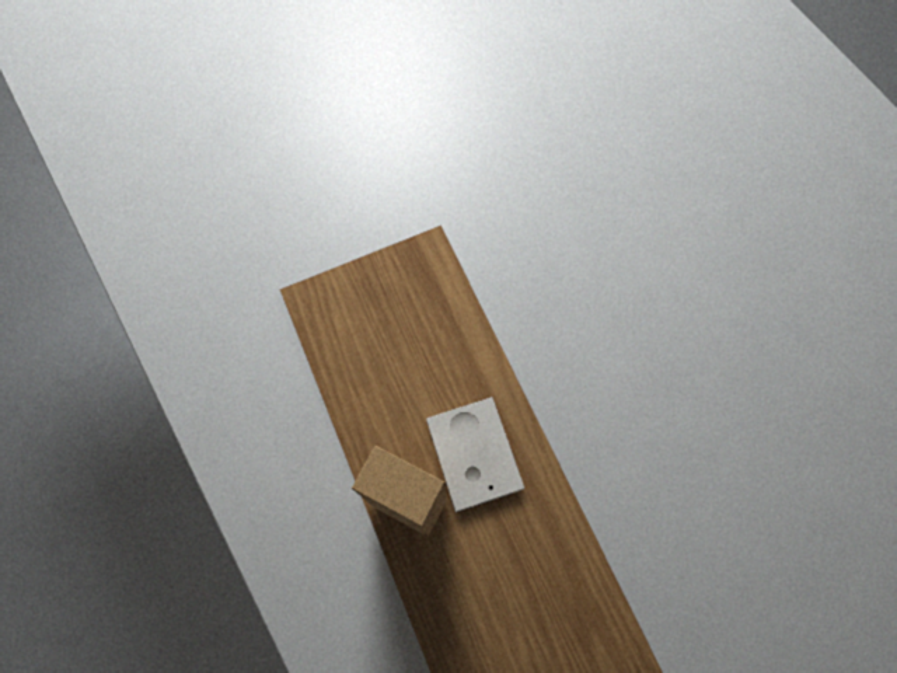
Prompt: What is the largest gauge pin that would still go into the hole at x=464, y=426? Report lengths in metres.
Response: 0.034 meters

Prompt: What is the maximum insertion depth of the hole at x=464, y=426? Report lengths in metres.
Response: 0.003 meters

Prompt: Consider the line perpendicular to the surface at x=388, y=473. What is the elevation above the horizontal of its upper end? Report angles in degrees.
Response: 90°

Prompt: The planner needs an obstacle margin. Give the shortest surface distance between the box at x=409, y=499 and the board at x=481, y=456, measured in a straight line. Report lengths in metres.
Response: 0.006 meters

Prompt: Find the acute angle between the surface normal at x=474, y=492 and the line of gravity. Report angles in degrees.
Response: 0°

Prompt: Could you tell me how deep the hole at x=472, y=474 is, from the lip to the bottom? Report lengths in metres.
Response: 0.006 meters

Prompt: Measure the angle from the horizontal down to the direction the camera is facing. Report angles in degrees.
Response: 71°

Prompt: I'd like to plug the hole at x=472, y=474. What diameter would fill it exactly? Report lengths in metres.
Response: 0.017 meters

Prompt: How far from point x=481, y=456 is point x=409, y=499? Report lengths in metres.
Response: 0.177 meters

